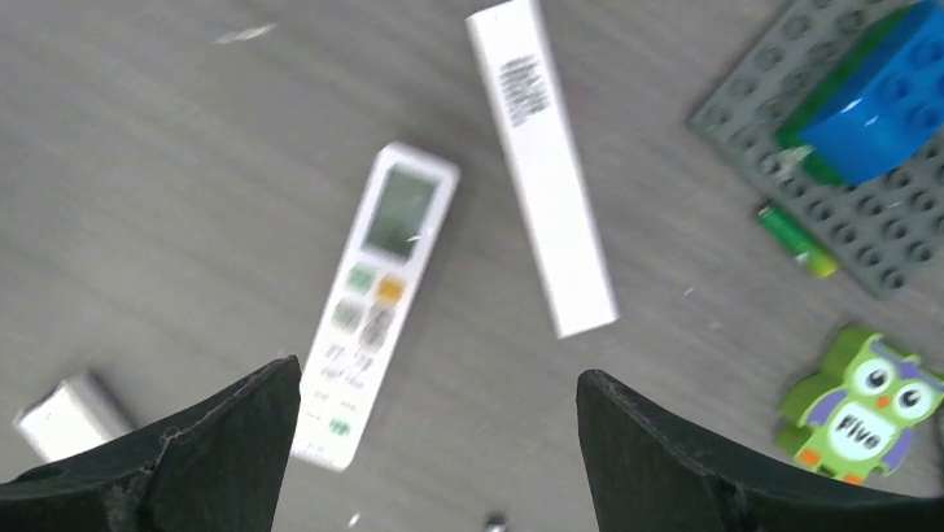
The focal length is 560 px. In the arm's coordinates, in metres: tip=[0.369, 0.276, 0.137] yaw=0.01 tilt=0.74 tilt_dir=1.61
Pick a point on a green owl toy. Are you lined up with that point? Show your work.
Green owl toy: at (869, 413)
Where the gripper would land if it went straight down: (446, 311)
Gap right in the image ≈ 0.198 m
Gap up in the image ≈ -0.043 m
Image right, in the arm's axes = (cos(yaw), sin(yaw)) = (cos(0.01), sin(0.01)) = (1.000, 0.010)
Image up, in the arm's axes = (-sin(yaw), cos(yaw)) = (-0.010, 1.000)
Move = gap right * image right + gap up * image up = 0.198 * (1.000, 0.010) + (-0.043) * (-0.010, 1.000) = (0.198, -0.041) m
Target = tip + move = (0.369, 0.276) + (0.198, -0.041) = (0.567, 0.235) m
Distance to move = sqrt(0.198^2 + (-0.041)^2) = 0.202 m
Lined up (within 0.02 m)? 0.202 >= 0.02, so no
